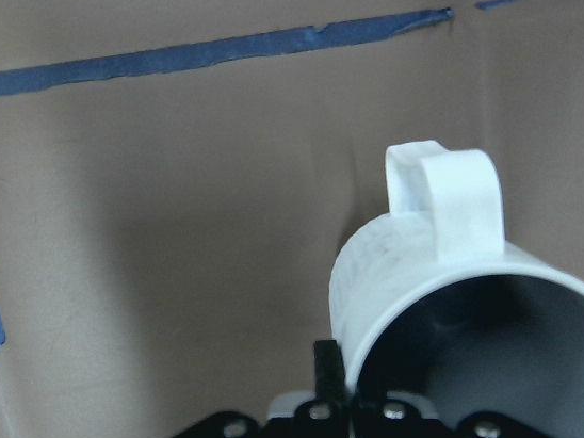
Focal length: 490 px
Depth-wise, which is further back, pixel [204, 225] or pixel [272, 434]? pixel [204, 225]
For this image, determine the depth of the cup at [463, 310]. 21.7 centimeters
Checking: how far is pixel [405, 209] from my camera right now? 20.4 centimeters
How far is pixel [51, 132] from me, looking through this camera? 21.1 centimeters
